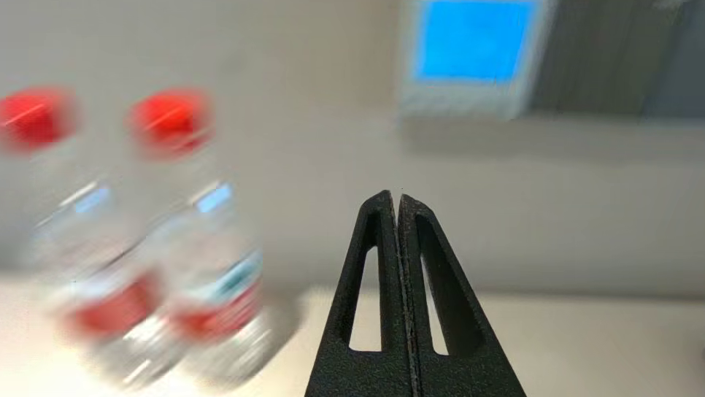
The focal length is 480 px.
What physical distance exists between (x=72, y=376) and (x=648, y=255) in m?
0.49

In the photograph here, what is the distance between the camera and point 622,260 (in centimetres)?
42.4

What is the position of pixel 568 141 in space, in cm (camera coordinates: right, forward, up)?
(16.2, 35.6, 4.3)

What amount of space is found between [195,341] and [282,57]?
203 millimetres

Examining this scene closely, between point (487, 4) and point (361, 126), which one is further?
point (361, 126)

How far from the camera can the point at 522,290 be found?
0.45 metres

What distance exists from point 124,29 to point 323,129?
149 mm

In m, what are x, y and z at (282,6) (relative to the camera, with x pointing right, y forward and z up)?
(-0.045, 0.308, 0.122)

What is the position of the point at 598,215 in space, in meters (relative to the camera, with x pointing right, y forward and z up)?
(0.208, 0.396, -0.015)

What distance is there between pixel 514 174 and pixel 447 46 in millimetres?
126

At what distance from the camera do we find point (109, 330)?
30.8 cm

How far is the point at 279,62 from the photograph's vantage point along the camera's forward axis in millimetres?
330

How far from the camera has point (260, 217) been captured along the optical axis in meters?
0.41

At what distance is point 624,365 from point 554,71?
237mm

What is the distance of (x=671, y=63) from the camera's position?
0.30 metres

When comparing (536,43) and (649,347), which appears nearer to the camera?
(536,43)

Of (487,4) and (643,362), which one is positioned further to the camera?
(643,362)

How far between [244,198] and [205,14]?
14.7 centimetres

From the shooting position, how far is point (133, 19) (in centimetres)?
31.7

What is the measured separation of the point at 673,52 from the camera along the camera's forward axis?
30.2cm

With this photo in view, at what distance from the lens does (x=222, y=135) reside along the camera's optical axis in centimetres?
36.6
